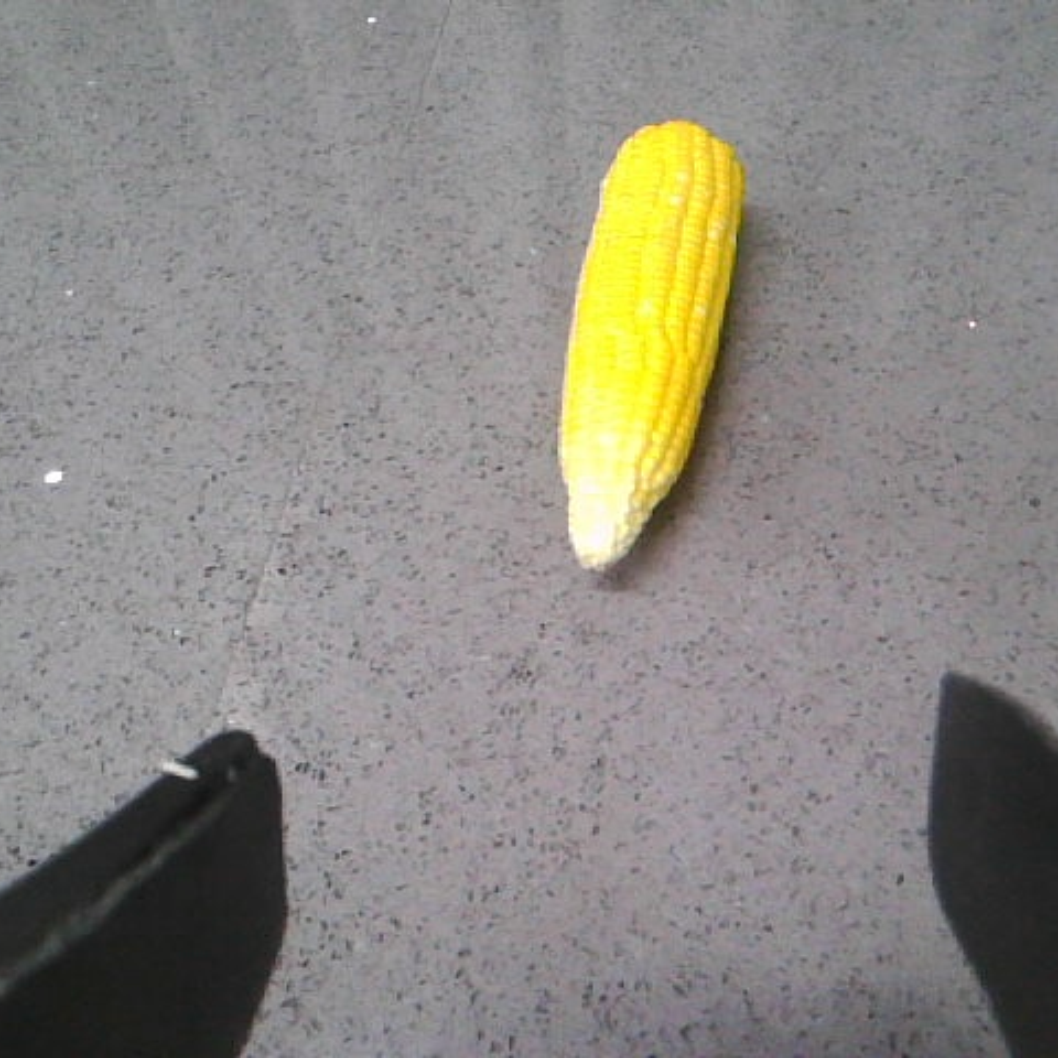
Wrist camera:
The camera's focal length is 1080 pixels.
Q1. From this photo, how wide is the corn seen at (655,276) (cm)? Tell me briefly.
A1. roughly 4.6 cm

